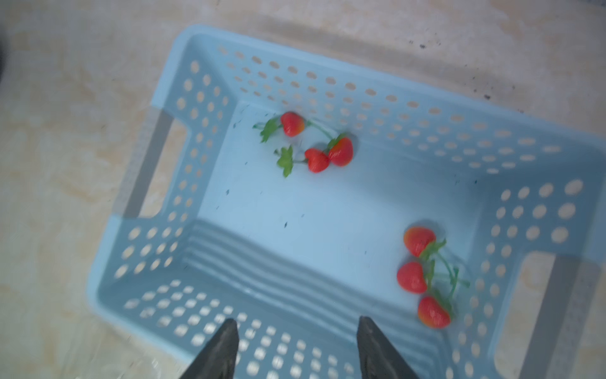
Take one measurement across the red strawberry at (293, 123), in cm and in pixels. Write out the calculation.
True span ≈ 2.3 cm
Endpoints: (289, 112), (297, 134)
Apparent span = √((297 − 289)² + (134 − 112)²) = 23 px
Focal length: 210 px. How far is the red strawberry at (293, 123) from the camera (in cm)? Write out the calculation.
Depth = focal length × true span / apparent span = 210 × 2.3 / 23 = 21.0 cm
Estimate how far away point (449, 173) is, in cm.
20.1
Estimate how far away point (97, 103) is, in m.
0.26
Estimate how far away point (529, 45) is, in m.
0.20
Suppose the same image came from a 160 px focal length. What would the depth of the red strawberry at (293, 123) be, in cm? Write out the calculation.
Depth = focal length × true span / apparent span = 160 × 2.3 / 23 = 16.0 cm
